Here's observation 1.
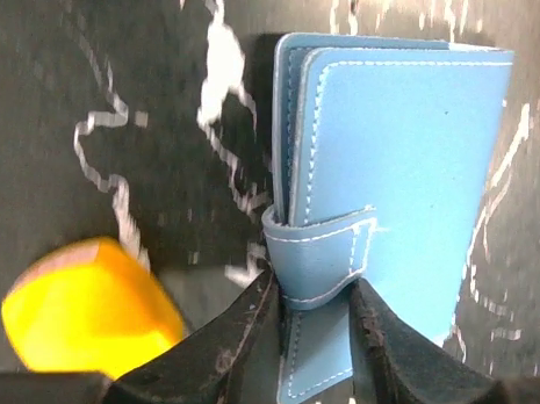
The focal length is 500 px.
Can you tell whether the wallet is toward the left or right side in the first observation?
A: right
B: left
A
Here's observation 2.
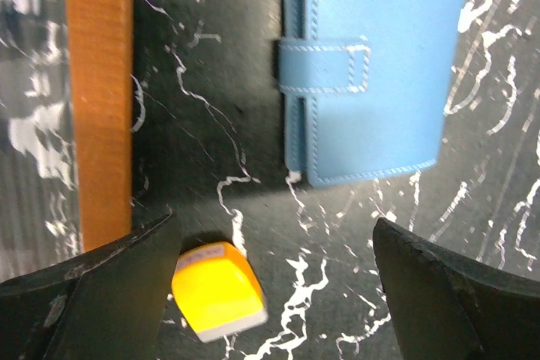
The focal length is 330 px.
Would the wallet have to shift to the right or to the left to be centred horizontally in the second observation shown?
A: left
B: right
A
